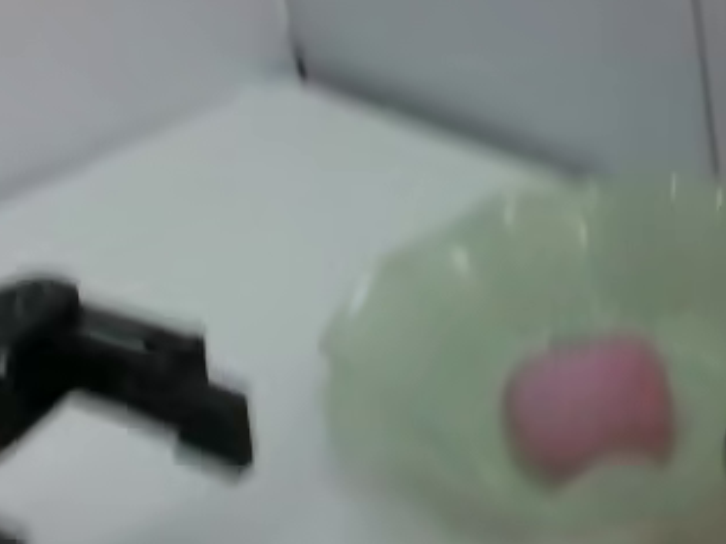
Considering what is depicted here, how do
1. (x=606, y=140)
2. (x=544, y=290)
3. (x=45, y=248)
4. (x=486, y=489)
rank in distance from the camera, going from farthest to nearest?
(x=45, y=248)
(x=606, y=140)
(x=544, y=290)
(x=486, y=489)

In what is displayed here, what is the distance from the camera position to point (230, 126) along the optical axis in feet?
3.026

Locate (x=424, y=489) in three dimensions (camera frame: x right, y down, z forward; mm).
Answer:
(24, 86, 549)

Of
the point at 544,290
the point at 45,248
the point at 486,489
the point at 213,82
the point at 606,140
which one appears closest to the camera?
the point at 486,489

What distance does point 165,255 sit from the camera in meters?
0.782

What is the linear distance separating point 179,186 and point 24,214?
9.9 cm

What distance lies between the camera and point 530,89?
75.6 cm

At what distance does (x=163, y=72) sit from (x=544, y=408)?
0.510m

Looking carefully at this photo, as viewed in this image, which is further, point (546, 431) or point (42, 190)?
point (42, 190)

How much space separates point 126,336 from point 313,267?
33.0 centimetres

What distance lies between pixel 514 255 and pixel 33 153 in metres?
0.410

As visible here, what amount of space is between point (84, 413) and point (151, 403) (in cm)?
26.7

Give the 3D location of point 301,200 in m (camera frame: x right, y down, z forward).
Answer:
(-0.035, -0.041, 0.804)

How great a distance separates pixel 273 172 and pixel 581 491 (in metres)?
0.435

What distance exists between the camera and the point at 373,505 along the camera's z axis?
549 millimetres

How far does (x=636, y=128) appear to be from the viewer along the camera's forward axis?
2.280 feet

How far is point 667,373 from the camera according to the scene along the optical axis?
0.519 m

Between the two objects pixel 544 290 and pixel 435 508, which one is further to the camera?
pixel 544 290

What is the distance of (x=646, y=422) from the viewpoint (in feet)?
1.645

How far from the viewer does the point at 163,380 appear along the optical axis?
0.397 m

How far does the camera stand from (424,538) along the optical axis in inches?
20.70

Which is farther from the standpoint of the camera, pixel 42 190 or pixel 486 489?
pixel 42 190

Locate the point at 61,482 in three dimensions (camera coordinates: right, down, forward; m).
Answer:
(-0.132, 0.092, 0.614)
